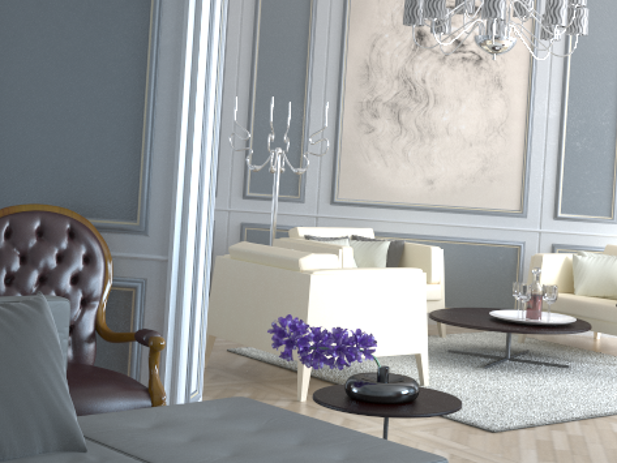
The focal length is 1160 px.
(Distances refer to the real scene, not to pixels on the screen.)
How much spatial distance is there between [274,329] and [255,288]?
2.21m

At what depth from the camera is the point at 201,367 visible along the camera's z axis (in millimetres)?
4334

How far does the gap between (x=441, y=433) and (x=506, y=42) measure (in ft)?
7.76

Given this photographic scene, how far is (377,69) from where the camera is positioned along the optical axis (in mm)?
7560

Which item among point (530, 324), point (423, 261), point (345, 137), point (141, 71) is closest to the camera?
point (141, 71)

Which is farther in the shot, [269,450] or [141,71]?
[141,71]

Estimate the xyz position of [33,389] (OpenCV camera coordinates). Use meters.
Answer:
(-0.58, 0.33, 2.56)

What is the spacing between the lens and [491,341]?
6.90m

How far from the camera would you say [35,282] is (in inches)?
152

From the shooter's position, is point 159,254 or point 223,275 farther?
point 223,275

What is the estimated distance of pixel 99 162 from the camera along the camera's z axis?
4.11 metres

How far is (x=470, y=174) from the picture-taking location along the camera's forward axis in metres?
7.49

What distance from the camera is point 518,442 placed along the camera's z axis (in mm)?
4433

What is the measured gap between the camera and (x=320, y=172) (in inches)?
302

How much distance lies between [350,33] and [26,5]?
3711mm

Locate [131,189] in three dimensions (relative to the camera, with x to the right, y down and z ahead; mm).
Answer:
(-609, -147, 4093)

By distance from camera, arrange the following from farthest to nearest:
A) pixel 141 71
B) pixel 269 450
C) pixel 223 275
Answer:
pixel 223 275 > pixel 141 71 > pixel 269 450

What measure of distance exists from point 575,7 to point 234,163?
9.06ft

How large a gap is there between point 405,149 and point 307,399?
2.87 m

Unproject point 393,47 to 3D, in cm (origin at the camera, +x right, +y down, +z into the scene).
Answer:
(55, -121, 754)

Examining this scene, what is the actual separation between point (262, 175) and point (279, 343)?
4.63 meters

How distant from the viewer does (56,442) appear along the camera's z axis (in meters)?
2.58

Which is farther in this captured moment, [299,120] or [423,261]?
[299,120]
